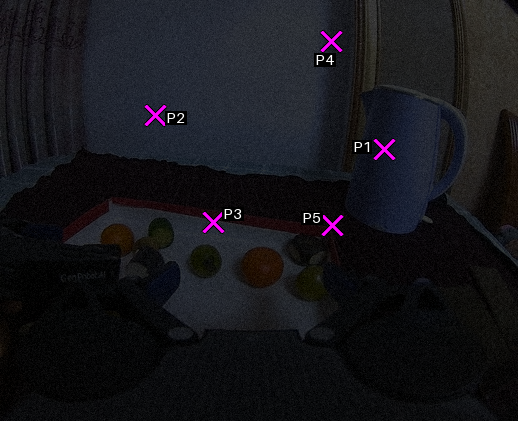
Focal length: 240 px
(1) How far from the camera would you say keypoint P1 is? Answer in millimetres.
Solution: 320 mm
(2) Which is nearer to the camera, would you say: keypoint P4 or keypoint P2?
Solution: Keypoint P4
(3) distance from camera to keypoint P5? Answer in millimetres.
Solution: 354 mm
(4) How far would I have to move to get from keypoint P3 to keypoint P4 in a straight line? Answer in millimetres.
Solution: 707 mm
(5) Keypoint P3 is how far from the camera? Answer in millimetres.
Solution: 299 mm
